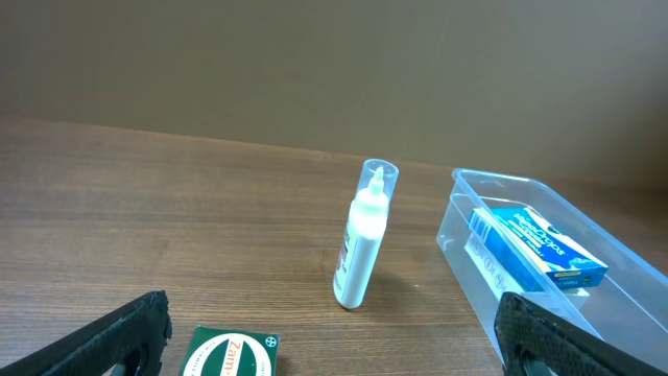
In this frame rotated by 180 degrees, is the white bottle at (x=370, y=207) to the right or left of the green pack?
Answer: left
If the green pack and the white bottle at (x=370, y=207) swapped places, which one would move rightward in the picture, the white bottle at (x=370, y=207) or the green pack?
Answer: the green pack
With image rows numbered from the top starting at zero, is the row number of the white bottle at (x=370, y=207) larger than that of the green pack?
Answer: no
